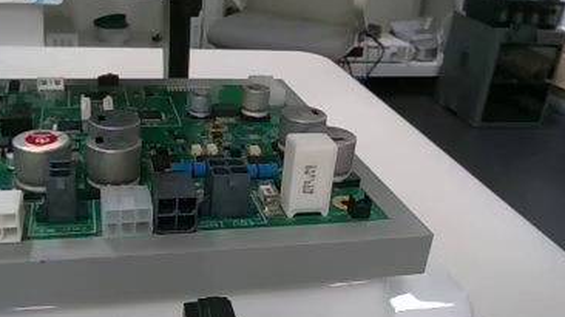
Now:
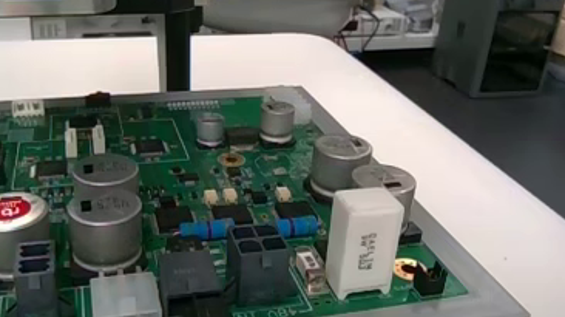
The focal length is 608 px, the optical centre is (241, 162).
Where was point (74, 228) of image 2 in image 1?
[89, 155]
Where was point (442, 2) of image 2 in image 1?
[447, 32]
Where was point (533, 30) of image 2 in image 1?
[535, 63]
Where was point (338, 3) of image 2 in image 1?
[343, 29]
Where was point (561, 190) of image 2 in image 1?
[555, 219]
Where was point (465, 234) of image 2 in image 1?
[437, 230]
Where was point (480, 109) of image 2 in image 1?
[480, 137]
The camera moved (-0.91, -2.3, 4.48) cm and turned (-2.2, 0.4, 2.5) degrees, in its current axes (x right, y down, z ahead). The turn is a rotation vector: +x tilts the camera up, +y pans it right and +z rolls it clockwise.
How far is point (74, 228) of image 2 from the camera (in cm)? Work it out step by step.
In image 1: (89, 155)
Lens distortion: small
Corrected for the turn = (89, 155) rotated by (2.2, -0.4, -2.5) degrees = (84, 138)
Parallax in y = 138 - 228 = -90 px
Pixels from centre = 138 - 162 = -24 px
Depth = (focal length · move down - pixels from centre · move ahead) / parallax = (608 · (-2.3) - (-24) · 4.48) / (-90) = (-1398.4 - (-107.52)) / (-90) = -1290.88 / (-90) = 14.3 cm
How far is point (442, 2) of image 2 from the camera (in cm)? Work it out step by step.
In image 1: (447, 32)
Lens distortion: small
Corrected for the turn = (447, 32) rotated by (2.2, -0.4, -2.5) degrees = (438, -1)
Parallax in x = 438 - 442 = -4 px, too small to triangulate
Depth ≈ 288.0 cm
